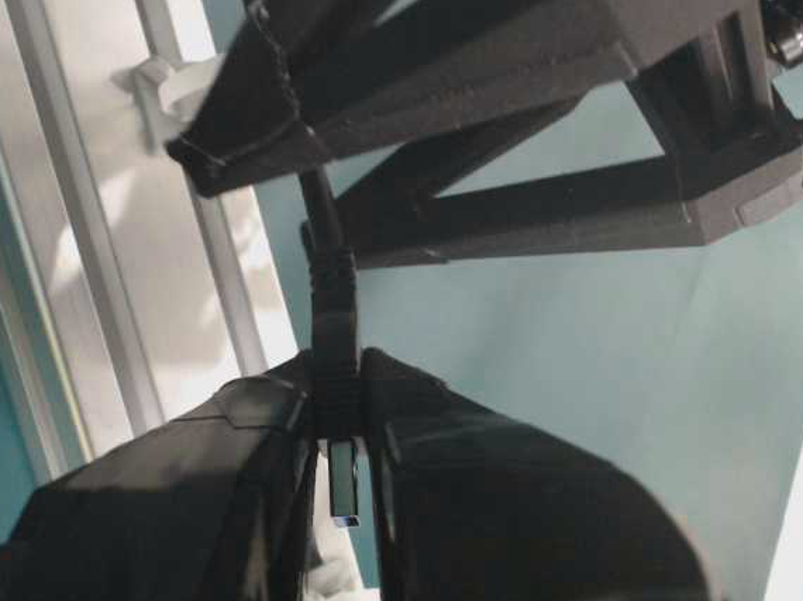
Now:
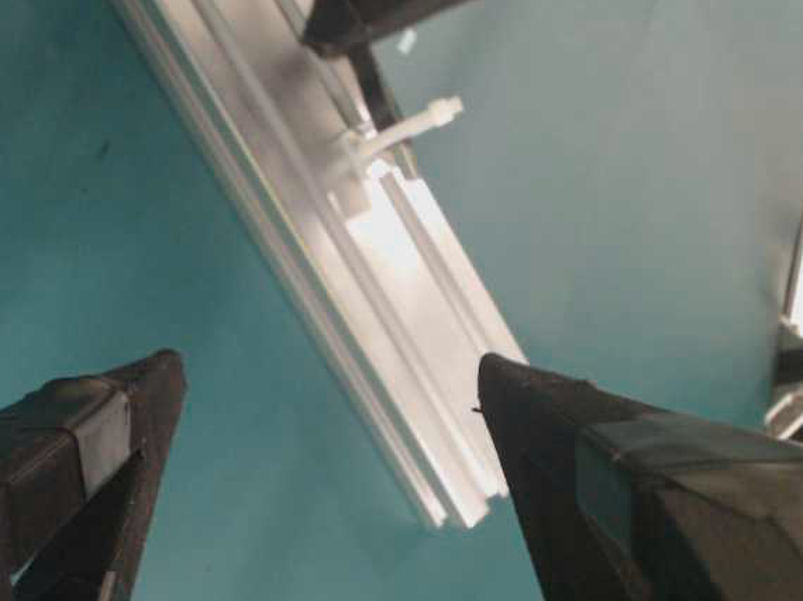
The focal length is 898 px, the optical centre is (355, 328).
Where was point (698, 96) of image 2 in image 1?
[684, 482]
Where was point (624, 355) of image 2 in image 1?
out of view
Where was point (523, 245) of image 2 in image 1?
out of view
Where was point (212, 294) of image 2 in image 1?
out of view
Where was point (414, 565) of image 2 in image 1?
out of view
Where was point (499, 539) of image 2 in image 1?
out of view
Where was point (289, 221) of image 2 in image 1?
out of view
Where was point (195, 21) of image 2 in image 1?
[106, 385]
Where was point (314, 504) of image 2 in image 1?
out of view
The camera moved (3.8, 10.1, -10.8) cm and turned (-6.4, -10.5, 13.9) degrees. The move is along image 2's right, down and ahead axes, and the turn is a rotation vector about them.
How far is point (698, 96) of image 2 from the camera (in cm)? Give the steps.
In image 1: (684, 482)
Lens distortion: small
Corrected for the turn = (684, 482) rotated by (6.4, 10.5, -13.9) degrees = (900, 279)
Parallax in x = 900 - 698 = 202 px
Pixels from centre = 900 - 355 = 545 px
Depth = (focal length · move right - pixels from centre · move ahead) / parallax = (898 · 3.8 - 545 · (-10.8)) / 202 = (3412.4 - (-5886)) / 202 = 9298.4 / 202 = 46.0 cm
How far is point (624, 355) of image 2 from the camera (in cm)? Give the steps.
In image 1: out of view, so can't triangulate
Depth ≈ 40.5 cm
